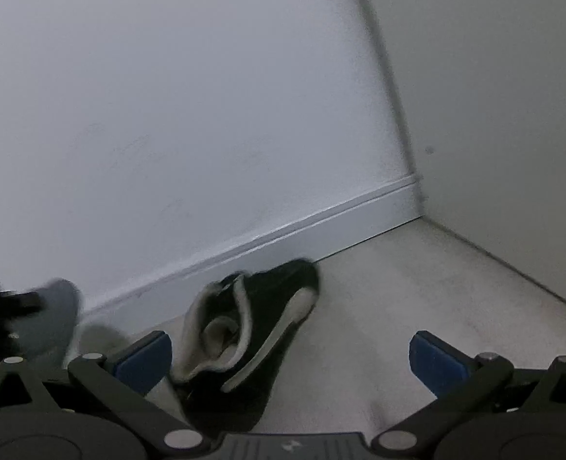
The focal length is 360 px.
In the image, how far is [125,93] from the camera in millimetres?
350

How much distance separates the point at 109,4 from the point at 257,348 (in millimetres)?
379

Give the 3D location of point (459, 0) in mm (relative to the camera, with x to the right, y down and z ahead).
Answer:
(151, -204, 245)

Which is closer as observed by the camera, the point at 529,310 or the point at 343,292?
the point at 529,310

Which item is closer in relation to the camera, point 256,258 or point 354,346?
point 354,346

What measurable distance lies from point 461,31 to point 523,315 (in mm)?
266

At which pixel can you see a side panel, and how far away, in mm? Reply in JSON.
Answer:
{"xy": [534, 114], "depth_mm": 227}

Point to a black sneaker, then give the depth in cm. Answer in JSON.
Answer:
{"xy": [252, 323], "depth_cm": 27.9}

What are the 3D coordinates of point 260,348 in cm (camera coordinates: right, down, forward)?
(-1.8, 9.4, 28.1)

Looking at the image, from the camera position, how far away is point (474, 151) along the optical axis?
0.33m

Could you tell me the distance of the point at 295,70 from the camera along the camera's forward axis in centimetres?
38.0

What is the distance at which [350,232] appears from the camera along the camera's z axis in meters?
0.47

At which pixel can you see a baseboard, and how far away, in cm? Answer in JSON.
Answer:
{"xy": [282, 236], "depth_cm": 44.6}

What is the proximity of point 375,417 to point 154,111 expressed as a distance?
0.36 metres

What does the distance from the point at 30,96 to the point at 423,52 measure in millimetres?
435

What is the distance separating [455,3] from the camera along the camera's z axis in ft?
0.82

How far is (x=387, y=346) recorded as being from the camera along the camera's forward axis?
311mm

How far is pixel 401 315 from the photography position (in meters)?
0.34

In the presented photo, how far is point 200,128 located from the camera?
0.38 metres
